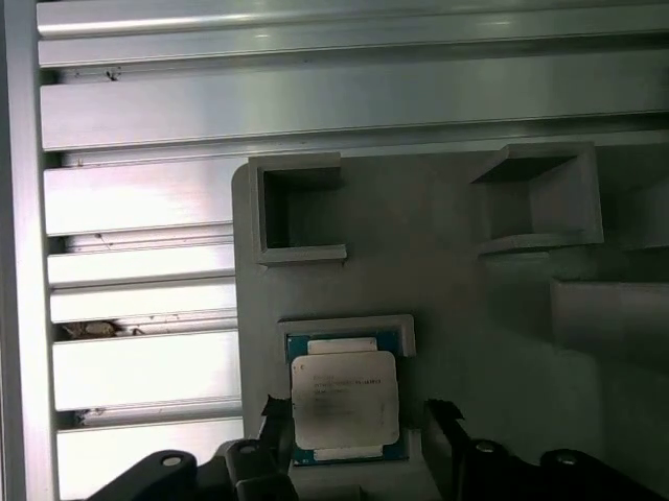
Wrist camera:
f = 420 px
Estimate the camera's range to the point at (293,380). (in cm)

16.8 centimetres

how about the grey plastic fixture located at (439,283), is it farther than 30 centimetres from the camera

no

Range to the cpu located at (344,405)? (in cm)

16.8 centimetres

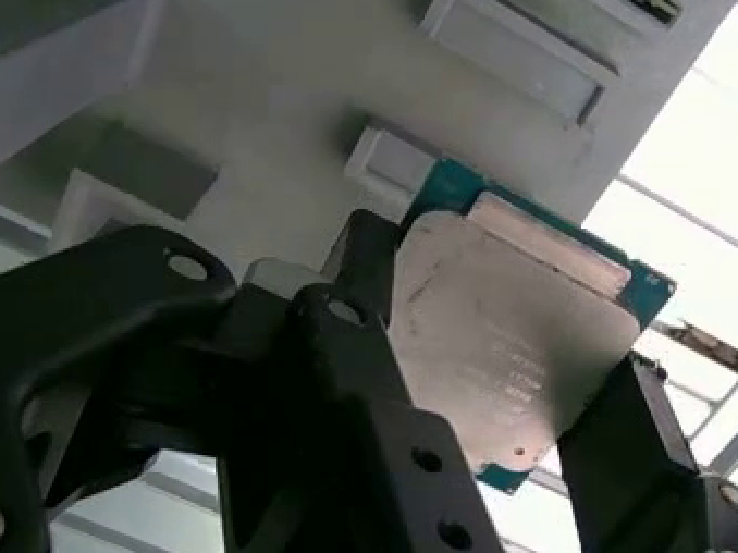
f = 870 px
Estimate the camera's range to the point at (16,164). (in cm)

28.9 centimetres

how about the point at (236,521), is it farther than 20 centimetres from the camera

no

Range to the cpu located at (514,323)? (in cm)

14.5 centimetres

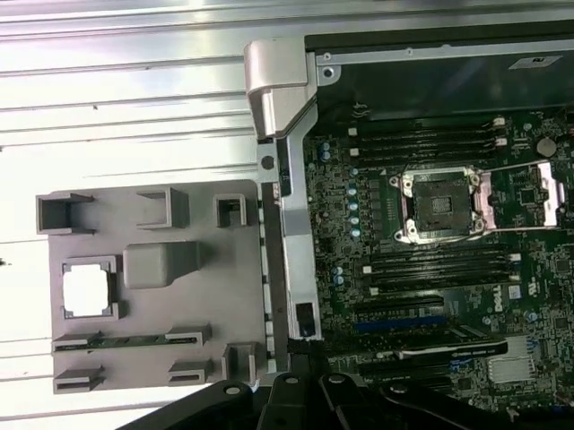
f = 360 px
Estimate the camera's range to the motherboard located at (421,295). (in cm)

35.8 centimetres

how about the point at (262,326), is it farther than 50 centimetres from the camera

no

Range to the point at (174,273)? (in cm)

25.2 centimetres

